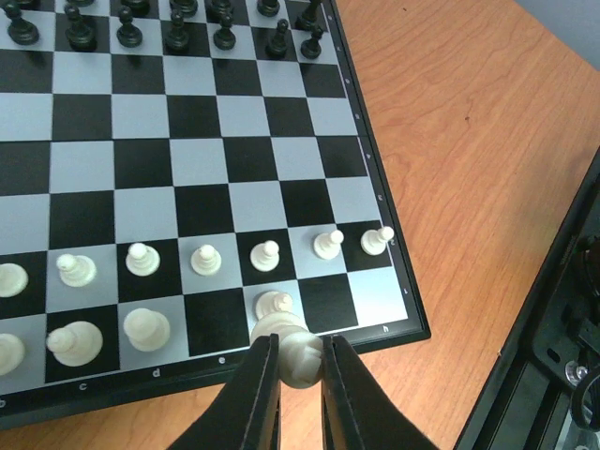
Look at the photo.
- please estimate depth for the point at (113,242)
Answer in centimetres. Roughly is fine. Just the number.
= 19
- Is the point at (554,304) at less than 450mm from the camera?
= yes
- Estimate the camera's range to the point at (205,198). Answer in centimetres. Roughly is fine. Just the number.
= 21
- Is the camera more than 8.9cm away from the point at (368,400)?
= no
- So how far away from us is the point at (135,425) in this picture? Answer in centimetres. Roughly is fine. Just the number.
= 18
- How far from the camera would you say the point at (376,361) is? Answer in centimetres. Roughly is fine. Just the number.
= 22
